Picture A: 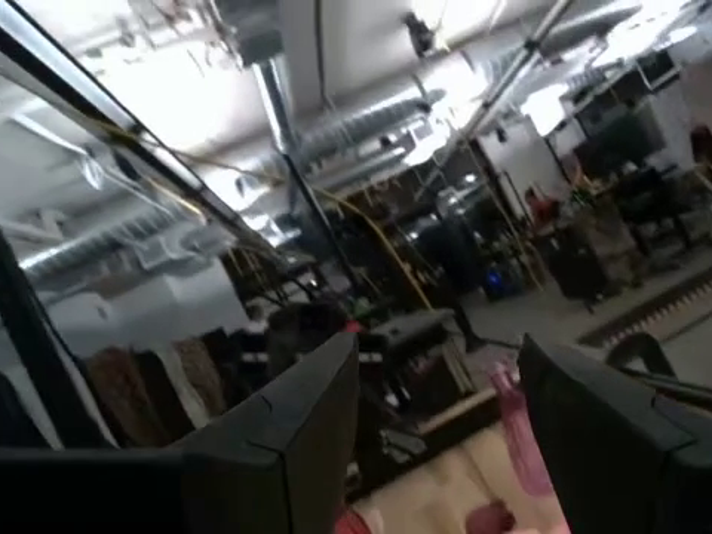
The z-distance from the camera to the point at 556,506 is 0.46 m.
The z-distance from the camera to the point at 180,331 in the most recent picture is 5.26 m.
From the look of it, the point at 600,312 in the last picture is 4.04 m from the camera.
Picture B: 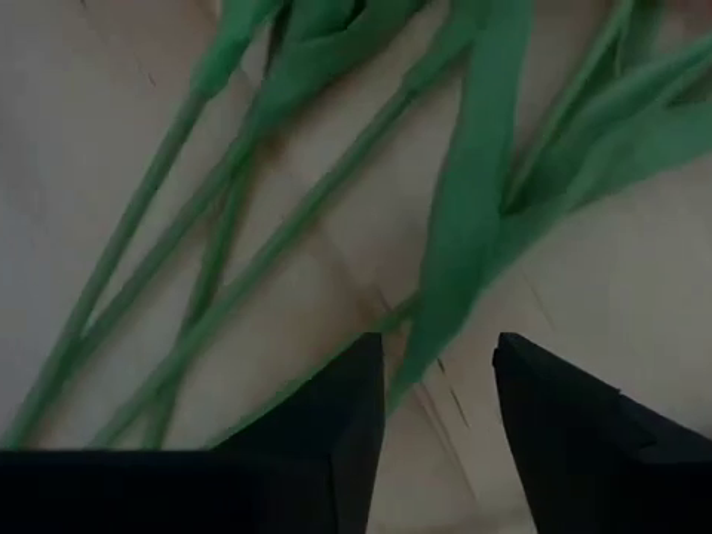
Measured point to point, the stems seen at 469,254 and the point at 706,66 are 0.07 m apart.
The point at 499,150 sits 0.12 m from the camera.
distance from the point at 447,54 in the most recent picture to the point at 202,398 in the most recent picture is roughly 0.12 m
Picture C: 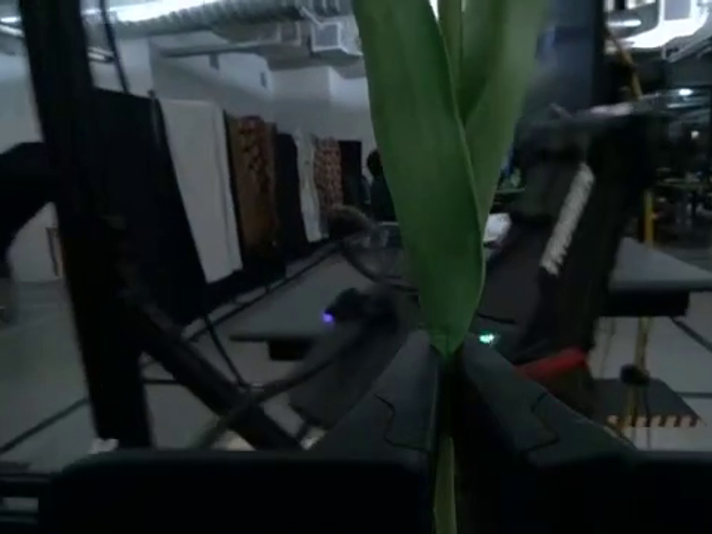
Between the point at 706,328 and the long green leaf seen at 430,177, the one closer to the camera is the long green leaf seen at 430,177.
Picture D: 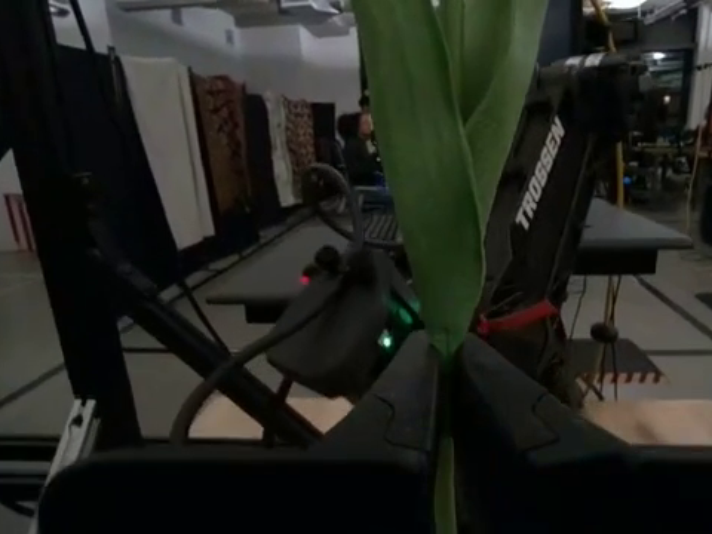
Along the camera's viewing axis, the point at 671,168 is 4.74 m out.
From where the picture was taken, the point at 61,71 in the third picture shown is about 0.36 m away.
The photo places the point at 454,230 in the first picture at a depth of 5.42 m.
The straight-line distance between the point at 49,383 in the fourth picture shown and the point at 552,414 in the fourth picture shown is 3.01 m.
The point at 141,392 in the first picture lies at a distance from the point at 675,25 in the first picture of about 6.41 m.
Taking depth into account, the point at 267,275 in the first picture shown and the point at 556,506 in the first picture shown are 4.98 m apart.
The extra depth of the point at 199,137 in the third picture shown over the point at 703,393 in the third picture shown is 1.42 m.
